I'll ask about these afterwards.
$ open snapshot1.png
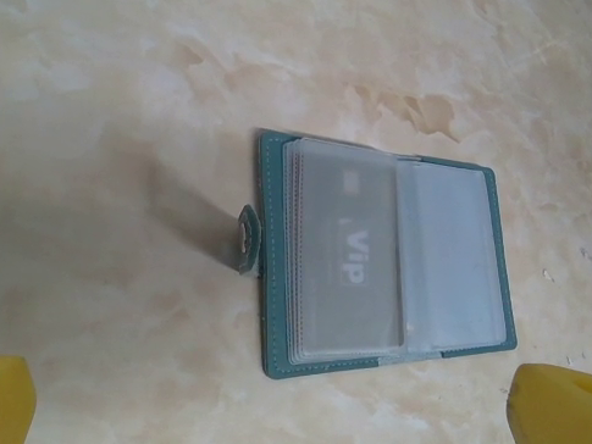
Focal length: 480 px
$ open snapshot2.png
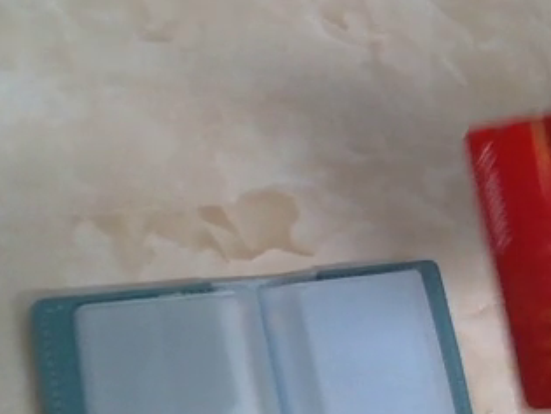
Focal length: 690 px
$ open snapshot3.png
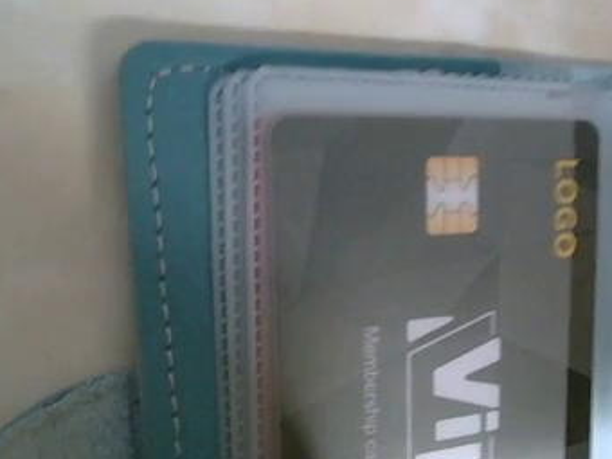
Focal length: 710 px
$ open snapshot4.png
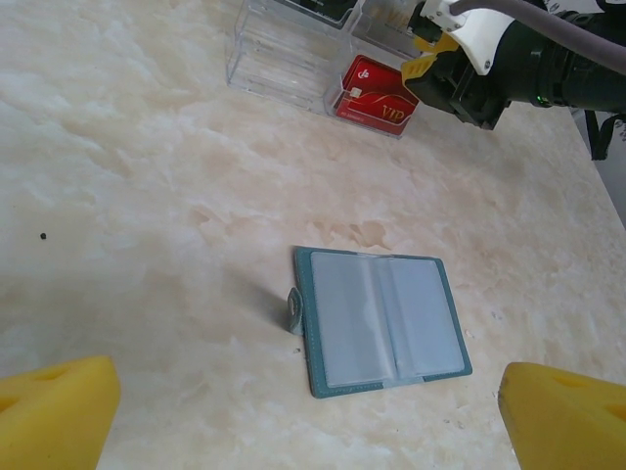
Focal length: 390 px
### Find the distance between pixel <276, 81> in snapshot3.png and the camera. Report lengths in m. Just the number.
0.092

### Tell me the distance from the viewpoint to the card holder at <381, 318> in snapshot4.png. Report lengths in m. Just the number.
0.290

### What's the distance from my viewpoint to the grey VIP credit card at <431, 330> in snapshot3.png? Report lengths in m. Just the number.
0.100

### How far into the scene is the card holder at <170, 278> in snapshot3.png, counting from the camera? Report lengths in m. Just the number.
0.089

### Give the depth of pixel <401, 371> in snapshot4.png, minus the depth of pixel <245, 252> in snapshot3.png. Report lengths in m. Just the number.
0.188

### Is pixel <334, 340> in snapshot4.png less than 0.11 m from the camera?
No.

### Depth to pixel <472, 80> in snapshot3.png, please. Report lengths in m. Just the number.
0.104

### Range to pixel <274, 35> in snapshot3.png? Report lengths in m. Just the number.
0.100

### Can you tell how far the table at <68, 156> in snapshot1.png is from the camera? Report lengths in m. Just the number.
0.167

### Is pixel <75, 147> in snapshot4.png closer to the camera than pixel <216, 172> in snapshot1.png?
No.

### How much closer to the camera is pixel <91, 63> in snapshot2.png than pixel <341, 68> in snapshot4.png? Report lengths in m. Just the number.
0.113

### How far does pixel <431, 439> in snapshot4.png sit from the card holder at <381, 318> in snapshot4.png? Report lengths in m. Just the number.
0.094

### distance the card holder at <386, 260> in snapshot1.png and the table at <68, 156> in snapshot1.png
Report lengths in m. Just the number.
0.143

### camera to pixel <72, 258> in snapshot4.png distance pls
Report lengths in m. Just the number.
0.209

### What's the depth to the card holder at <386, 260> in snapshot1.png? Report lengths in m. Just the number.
0.226

